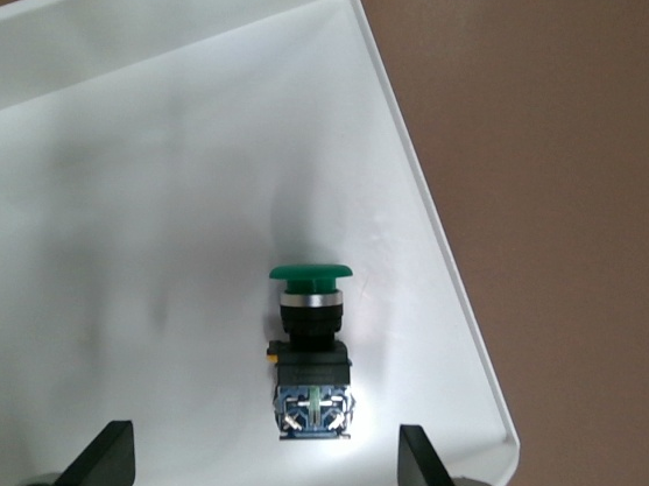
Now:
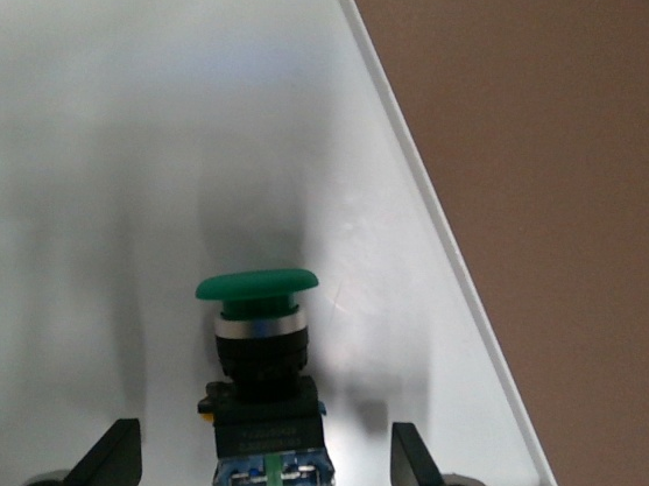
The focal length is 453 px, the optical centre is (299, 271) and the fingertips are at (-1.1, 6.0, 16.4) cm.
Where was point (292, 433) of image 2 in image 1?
[329, 373]
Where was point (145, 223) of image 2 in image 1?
[233, 225]
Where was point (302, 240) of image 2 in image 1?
[342, 245]
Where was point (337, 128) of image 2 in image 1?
[371, 168]
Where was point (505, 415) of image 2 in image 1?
[482, 383]
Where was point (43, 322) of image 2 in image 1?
[162, 290]
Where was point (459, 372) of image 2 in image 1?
[449, 348]
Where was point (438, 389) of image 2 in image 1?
[432, 360]
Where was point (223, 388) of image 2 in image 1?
[281, 344]
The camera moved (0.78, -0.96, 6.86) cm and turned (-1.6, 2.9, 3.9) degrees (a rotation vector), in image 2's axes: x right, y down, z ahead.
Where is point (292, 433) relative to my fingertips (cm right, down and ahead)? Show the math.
In image 1: (329, 373)
Lens distortion: small
Without the rotation = (329, 373) rotated by (1.6, -2.9, -3.9) degrees = (312, 358)
Disparity in y = 358 - 433 = -75 px
Pixels from centre = 358 - 271 = 87 px
Depth = (focal length * move down - pixels from centre * move ahead) / disparity = (453 * (-0.96) - 87 * 6.86) / (-75) = (-434.88 - 596.82) / (-75) = -1031.7 / (-75) = 13.8 cm
Right of the camera = (x - centre x) * depth / focal length = (292 - 299) * 13.8 / 453 = -0.2 cm
Down from the camera = (y - centre y) * depth / focal length = (433 - 271) * 13.8 / 453 = 4.9 cm
From the fingertips = (right, down, depth) - fingertips = (-0.2, 4.9, 13.8) - (-1.1, 6.0, 16.4) = (0.9, -1.1, -2.6) cm
Would closing now pinch that exact spot? maybe
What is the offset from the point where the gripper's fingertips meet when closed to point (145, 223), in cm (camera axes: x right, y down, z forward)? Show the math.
In image 1: (233, 225)
Lens distortion: small
Without the rotation = (233, 225) rotated by (1.6, -2.9, -3.9) degrees = (206, 217)
Disparity in x = 206 - 145 = 61 px
Pixels from centre = 206 - 299 = -93 px
Depth = (focal length * move right - pixels from centre * move ahead) / disparity = (453 * 0.78 - (-93) * 6.86) / 61 = (353.34 - (-637.98)) / 61 = 991.32 / 61 = 16.3 cm
Right of the camera = (x - centre x) * depth / focal length = (145 - 299) * 16.3 / 453 = -5.5 cm
Down from the camera = (y - centre y) * depth / focal length = (223 - 271) * 16.3 / 453 = -1.7 cm
From the fingertips = (right, down, depth) - fingertips = (-5.5, -1.7, 16.3) - (-1.1, 6.0, 16.4) = (-4.4, -7.7, -0.1) cm
Would closing now pinch that exact spot? no
